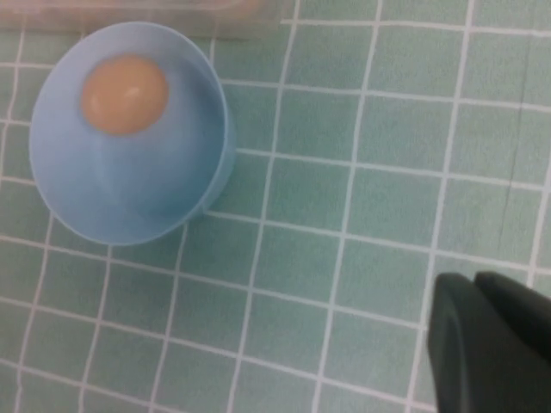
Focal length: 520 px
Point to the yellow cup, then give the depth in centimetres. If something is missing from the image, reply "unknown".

unknown

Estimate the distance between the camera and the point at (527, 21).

In camera coordinates, the point at (527, 21) has a depth of 26.9 cm.

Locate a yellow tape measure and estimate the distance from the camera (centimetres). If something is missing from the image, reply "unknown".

unknown

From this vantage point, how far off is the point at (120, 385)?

Judging by eye, the point at (120, 385) is 32.2 cm from the camera.

